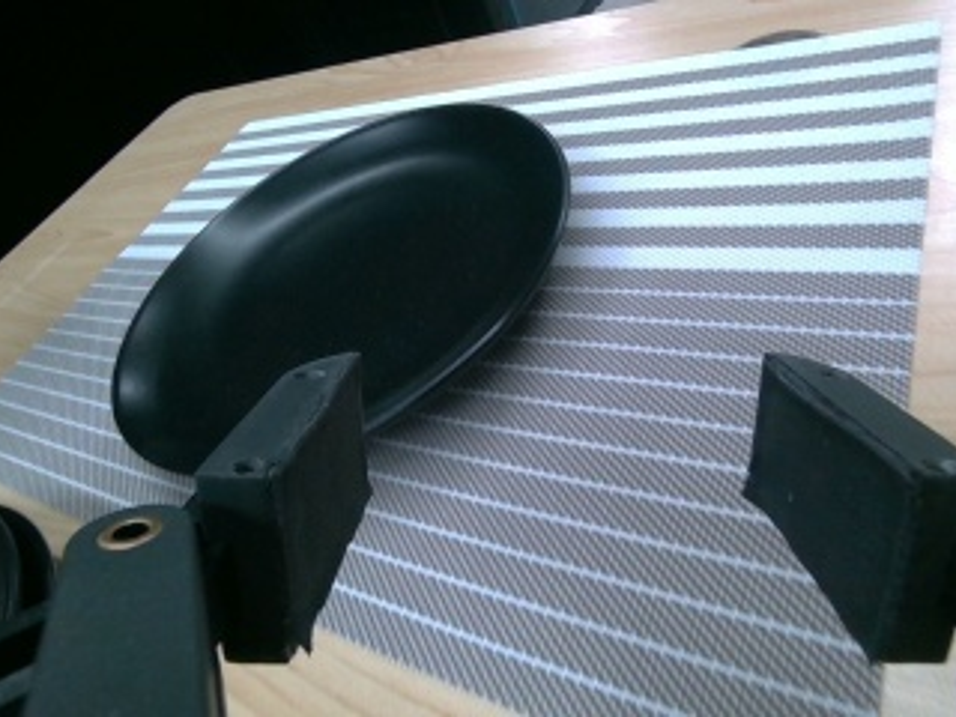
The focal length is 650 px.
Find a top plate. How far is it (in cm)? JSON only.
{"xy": [377, 255], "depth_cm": 29.7}
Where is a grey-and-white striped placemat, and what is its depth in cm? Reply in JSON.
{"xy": [572, 575], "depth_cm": 17.5}
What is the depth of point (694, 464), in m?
0.183
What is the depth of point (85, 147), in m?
1.091
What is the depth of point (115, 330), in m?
0.367
